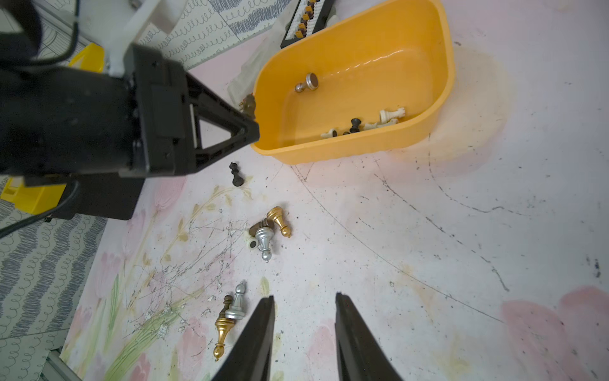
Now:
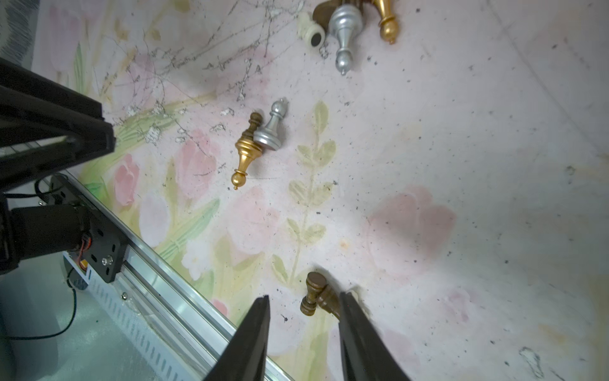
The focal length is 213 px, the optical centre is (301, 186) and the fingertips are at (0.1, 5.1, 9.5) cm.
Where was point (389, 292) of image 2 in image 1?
out of view
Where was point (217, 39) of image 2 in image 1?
[203, 253]
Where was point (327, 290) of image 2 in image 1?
out of view
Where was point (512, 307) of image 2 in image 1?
out of view
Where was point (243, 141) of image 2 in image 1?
[219, 319]
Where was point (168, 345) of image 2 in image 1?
out of view
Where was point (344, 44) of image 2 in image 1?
[265, 246]
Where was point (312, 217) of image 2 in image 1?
[273, 366]
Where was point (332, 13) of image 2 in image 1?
[256, 232]
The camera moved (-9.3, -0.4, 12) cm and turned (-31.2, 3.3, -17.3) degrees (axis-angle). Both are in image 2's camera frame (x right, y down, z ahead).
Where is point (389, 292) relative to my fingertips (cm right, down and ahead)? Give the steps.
Match in image 1: out of view, so can't triangulate
Depth ≈ 16.7 cm
Right of the camera ≈ 7.0 cm
Down from the camera ≈ 7.8 cm
Offset = (right, down, depth) - fingertips = (7.0, 7.8, 16.7) - (0.1, 5.1, 9.5) = (6.9, 2.7, 7.2) cm
Would closing now pinch that exact spot? no
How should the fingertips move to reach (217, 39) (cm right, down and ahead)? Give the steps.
Match in image 1: (203, 253)
Lens distortion: small, but non-square pixels can throw off triangulation
Depth ≈ 22.3 cm
Right of the camera ≈ -8.8 cm
Down from the camera ≈ -14.3 cm
Offset = (right, down, depth) - fingertips = (-8.8, -14.3, 22.3) - (0.1, 5.1, 9.5) = (-8.9, -19.4, 12.8) cm
Would closing now pinch that exact spot? no
